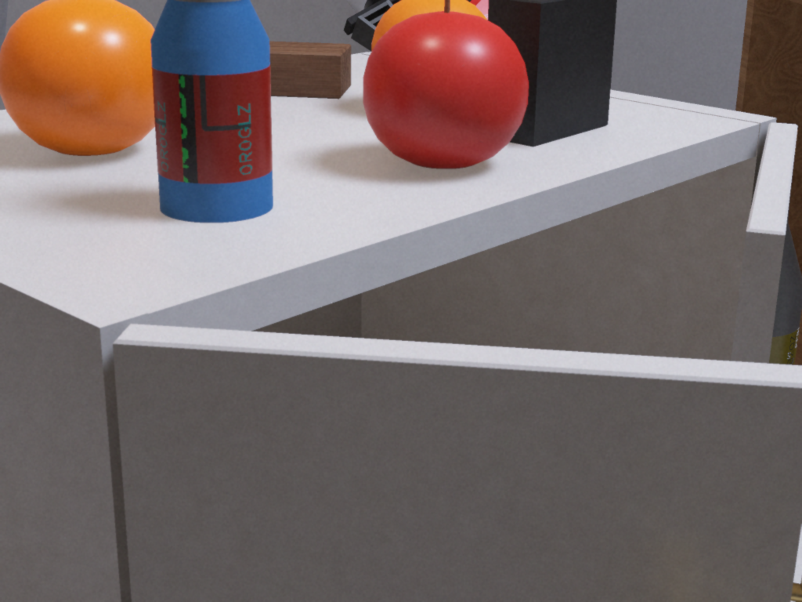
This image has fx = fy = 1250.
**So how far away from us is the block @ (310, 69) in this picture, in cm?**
67

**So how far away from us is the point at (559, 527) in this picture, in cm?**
36

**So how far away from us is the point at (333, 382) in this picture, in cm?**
35

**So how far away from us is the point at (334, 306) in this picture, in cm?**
86

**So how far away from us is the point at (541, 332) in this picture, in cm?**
77

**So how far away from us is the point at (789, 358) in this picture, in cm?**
74

